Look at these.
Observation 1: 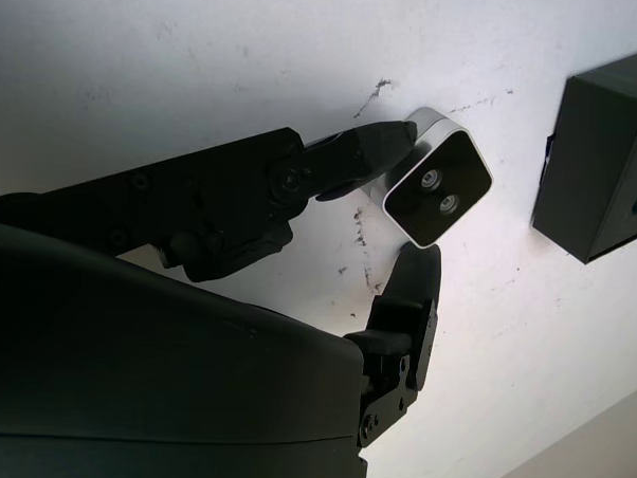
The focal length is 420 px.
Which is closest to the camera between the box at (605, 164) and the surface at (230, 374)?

surface at (230, 374)

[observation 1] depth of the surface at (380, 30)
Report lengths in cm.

13.6

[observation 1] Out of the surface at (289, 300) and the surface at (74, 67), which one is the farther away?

surface at (289, 300)

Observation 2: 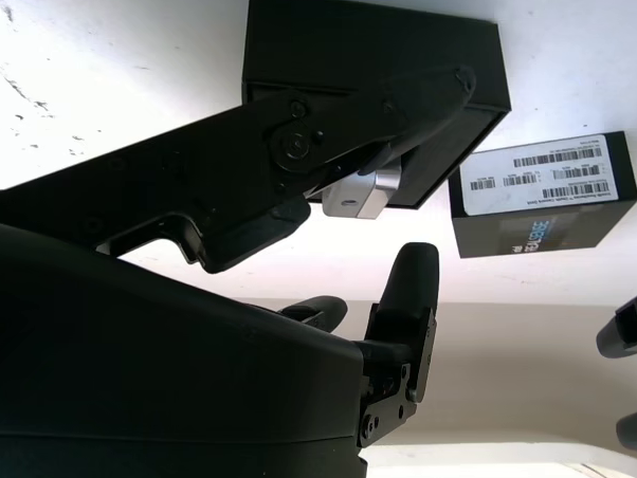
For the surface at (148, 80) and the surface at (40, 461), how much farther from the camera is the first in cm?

13.2

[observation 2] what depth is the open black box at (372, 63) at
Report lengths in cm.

13.4

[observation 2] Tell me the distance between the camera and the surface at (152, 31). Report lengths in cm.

15.2

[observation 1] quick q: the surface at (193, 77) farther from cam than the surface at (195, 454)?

yes

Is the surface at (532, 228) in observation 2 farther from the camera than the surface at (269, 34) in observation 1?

yes

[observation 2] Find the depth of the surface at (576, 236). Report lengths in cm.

25.8

